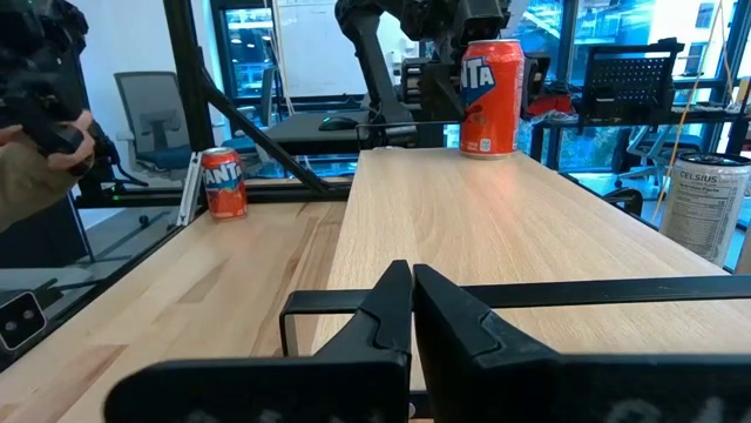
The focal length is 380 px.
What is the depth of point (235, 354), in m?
0.355
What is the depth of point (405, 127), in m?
0.693
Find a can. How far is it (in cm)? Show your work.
Location: (494, 56)
Opposite edges: (490, 158), (492, 40)
Apparent span = sqrt((492 - 490)**2 + (158 - 40)**2) = 118 px
True span ~ 12.0 cm
Distance = focal length * true span / apparent span = 380 * 12.0 / 118 = 38.6 cm
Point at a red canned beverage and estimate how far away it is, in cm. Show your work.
Location: (223, 182)
Opposite edges: (219, 147), (229, 218)
Apparent span = sqrt((229 - 219)**2 + (218 - 147)**2) = 72 px
True span ~ 12.8 cm
Distance = focal length * true span / apparent span = 380 * 12.8 / 72 = 67.6 cm
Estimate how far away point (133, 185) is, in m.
0.881
